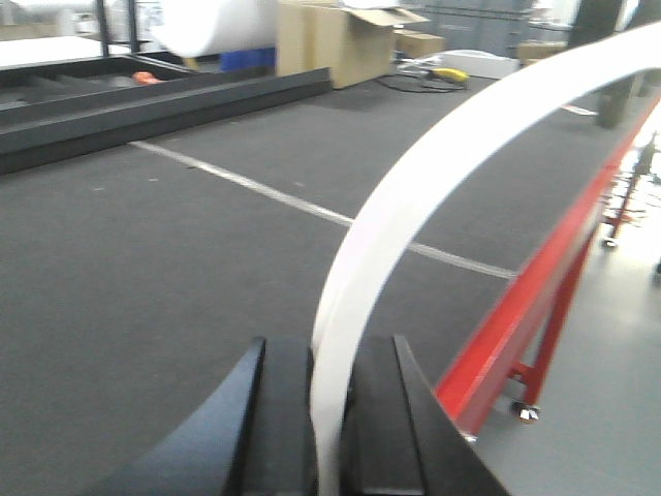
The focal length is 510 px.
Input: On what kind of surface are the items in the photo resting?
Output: A dark grey tabletop.
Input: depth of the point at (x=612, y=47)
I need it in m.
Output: ~0.095m.
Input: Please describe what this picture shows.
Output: A curved white strip rises from between two black gripper fingers above a dark work surface with a red edge, with a cardboard box and other items in the background.
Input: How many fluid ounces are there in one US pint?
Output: 16 US fluid ounces.
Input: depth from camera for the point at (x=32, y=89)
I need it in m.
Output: ~1.594m.
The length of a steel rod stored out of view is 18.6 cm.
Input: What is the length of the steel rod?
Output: The steel rod is 18.6 cm long.
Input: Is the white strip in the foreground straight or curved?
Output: The white strip is curved.
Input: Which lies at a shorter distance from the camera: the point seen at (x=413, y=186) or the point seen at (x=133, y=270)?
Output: The point seen at (x=413, y=186).
